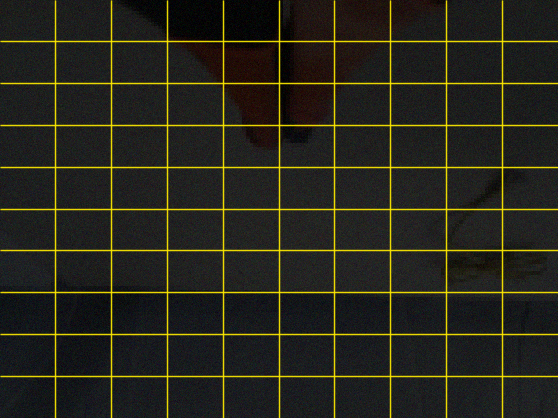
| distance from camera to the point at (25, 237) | 55.7 cm |
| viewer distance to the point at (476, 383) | 69.2 cm |
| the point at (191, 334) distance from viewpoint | 72.0 cm |
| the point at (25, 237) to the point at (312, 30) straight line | 59.4 cm |
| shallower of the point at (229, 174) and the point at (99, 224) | The point at (229, 174) |
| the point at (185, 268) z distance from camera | 62.2 cm |
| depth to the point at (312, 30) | 6.7 cm |
